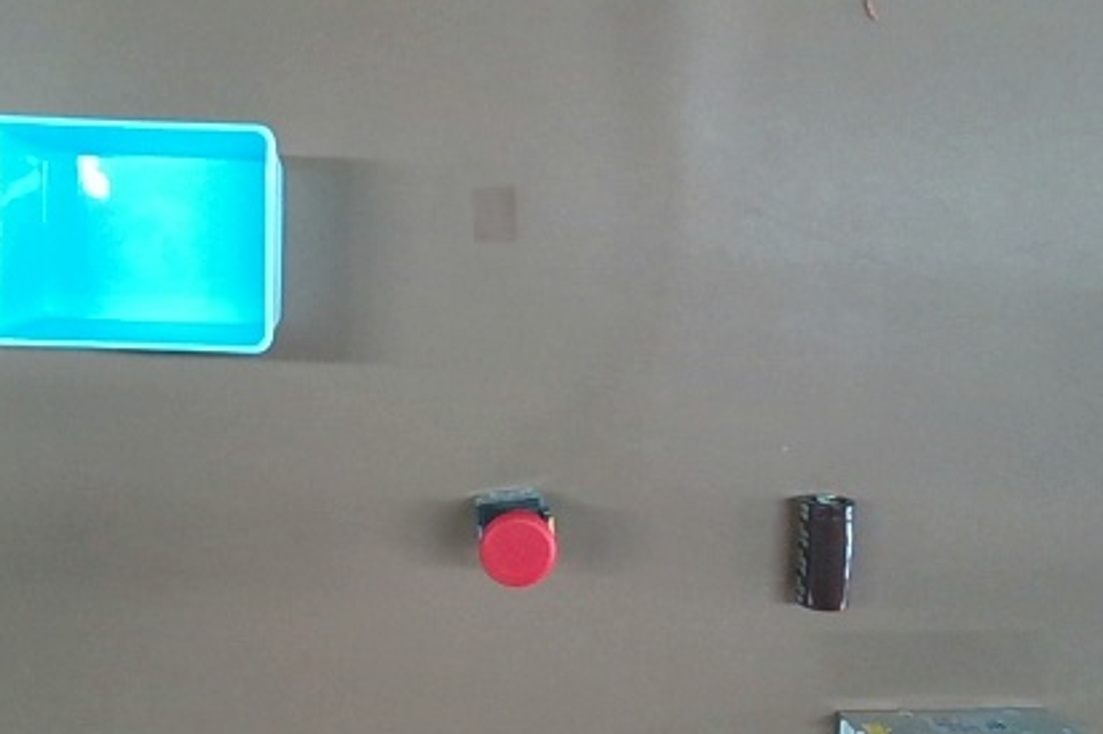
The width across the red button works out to 3.9 cm.
